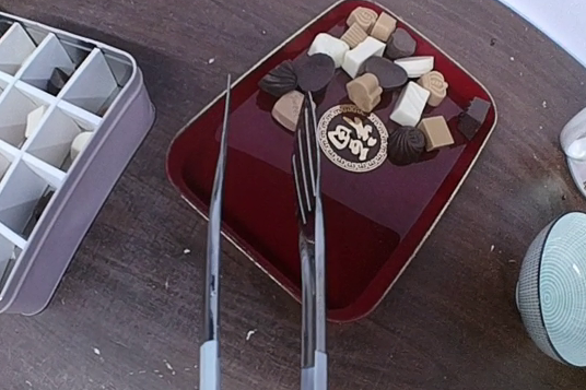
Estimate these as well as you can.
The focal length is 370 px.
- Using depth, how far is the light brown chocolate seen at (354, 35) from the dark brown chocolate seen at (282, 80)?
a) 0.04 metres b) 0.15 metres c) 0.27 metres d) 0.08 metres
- d
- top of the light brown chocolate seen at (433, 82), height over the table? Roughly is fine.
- 0.02 metres
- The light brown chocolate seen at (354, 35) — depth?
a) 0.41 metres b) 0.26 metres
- b
